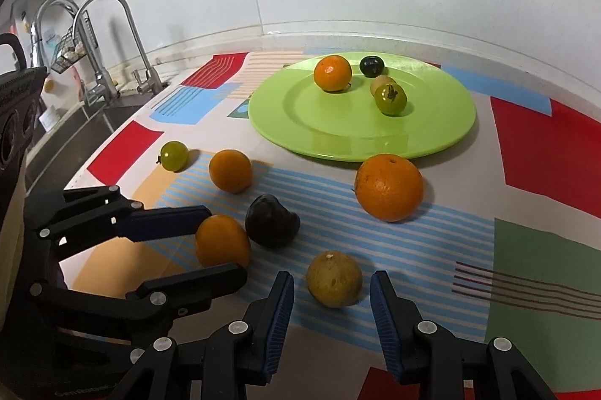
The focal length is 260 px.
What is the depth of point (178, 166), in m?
0.20
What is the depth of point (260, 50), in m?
0.35
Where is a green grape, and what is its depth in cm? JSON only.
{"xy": [174, 155], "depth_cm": 19.5}
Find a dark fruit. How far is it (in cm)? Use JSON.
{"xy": [272, 225], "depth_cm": 13.7}
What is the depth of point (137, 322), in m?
0.07
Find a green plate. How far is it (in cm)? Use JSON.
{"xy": [307, 120], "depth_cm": 22.5}
